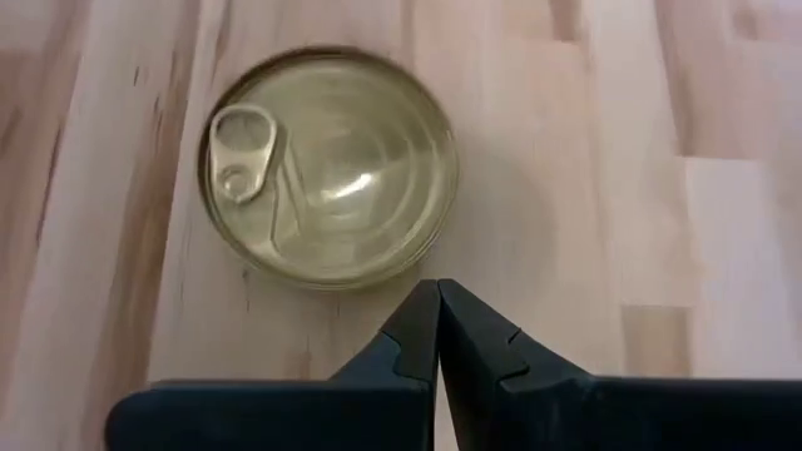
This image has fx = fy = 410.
[request] how far the gold tin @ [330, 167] from gripper fingers
(Unit: mm) Format: JSON
[reply] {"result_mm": 59}
